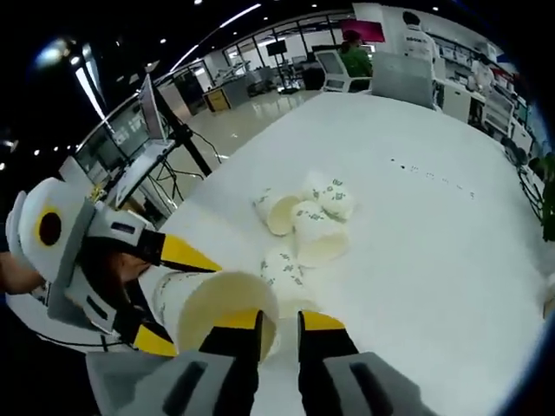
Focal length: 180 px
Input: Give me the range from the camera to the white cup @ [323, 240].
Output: approx. 24.0 cm
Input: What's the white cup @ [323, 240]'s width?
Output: approx. 7.1 cm
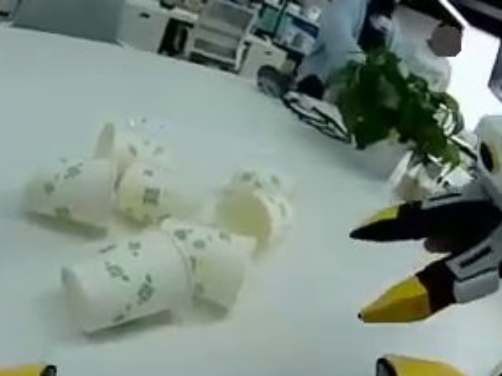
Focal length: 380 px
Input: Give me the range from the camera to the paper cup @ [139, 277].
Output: approx. 26.4 cm
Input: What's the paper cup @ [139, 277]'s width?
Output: approx. 5.8 cm
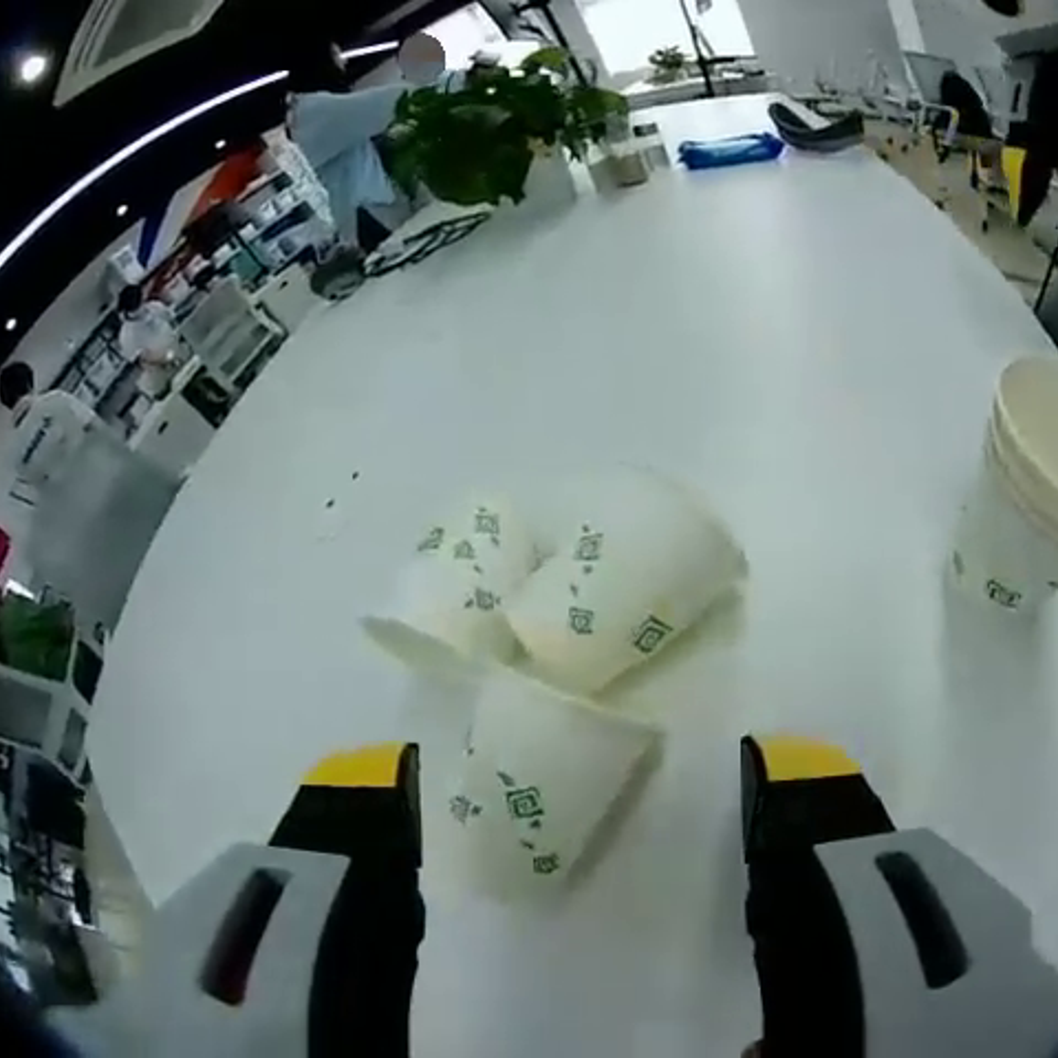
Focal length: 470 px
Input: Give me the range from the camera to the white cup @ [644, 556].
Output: approx. 17.3 cm
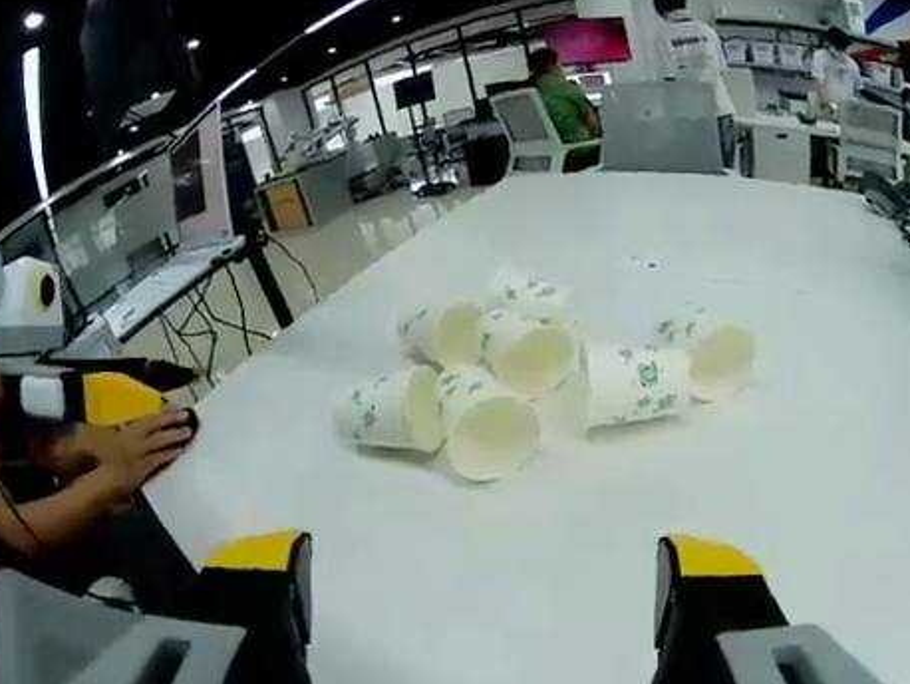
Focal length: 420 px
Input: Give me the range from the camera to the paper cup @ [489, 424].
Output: approx. 29.3 cm
